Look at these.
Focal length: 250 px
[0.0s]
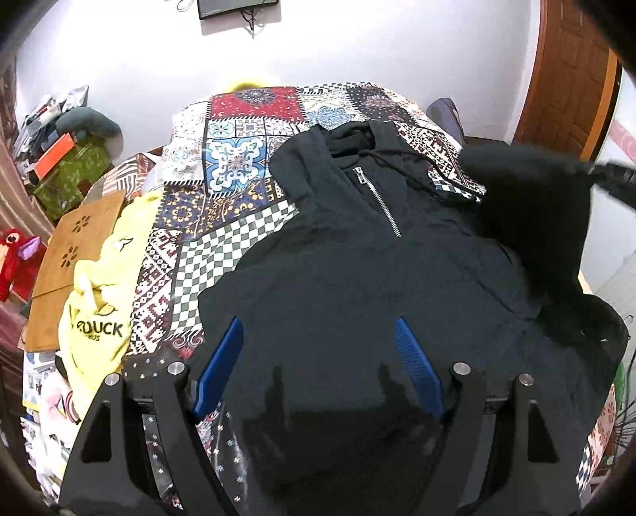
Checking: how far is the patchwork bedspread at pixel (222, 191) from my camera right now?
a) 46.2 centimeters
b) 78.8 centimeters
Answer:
a)
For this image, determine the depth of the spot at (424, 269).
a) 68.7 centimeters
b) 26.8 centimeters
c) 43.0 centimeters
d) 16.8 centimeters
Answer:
b)
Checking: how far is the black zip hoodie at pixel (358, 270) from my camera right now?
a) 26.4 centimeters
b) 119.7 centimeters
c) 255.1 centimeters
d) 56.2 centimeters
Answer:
a)
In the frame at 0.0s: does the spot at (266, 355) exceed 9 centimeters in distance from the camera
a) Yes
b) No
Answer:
a)
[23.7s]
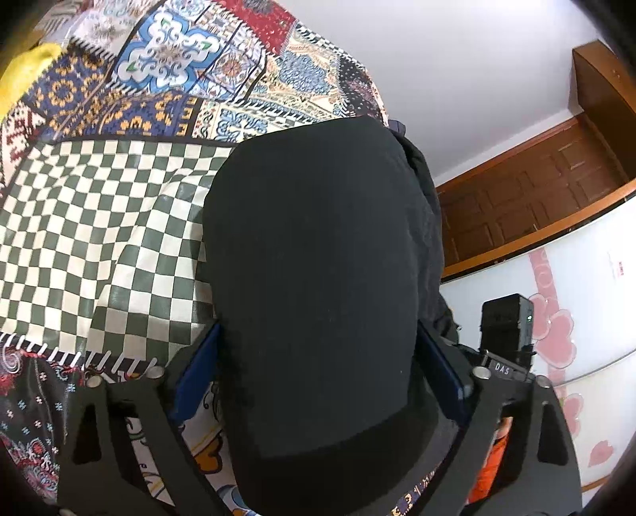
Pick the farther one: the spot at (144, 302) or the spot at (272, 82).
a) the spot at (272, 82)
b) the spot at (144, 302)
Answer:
a)
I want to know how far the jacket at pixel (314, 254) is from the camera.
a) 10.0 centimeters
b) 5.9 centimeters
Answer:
a)
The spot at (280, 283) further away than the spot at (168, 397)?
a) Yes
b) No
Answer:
a)
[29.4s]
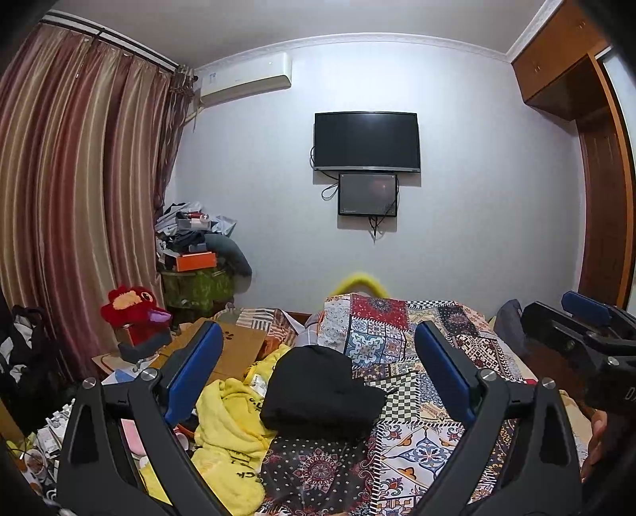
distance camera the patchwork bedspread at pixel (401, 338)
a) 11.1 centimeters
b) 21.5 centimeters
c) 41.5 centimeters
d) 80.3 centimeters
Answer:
d)
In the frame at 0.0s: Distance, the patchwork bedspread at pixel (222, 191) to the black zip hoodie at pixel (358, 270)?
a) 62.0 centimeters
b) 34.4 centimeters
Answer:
b)
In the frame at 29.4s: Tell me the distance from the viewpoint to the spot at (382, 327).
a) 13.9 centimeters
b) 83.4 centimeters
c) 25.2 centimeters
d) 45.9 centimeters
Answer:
b)
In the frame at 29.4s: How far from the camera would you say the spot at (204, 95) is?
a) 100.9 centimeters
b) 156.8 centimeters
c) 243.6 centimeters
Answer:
b)
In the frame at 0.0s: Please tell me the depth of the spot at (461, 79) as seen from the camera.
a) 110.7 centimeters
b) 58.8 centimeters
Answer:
a)
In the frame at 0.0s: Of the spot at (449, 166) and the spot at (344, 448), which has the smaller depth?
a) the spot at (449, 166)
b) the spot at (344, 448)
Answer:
b)
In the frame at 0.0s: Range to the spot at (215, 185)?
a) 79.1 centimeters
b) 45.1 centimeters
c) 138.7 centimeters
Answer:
b)
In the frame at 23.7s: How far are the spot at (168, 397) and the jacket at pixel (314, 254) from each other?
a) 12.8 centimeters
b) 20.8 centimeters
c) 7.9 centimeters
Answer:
c)
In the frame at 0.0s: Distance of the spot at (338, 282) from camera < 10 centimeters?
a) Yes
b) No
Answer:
b)
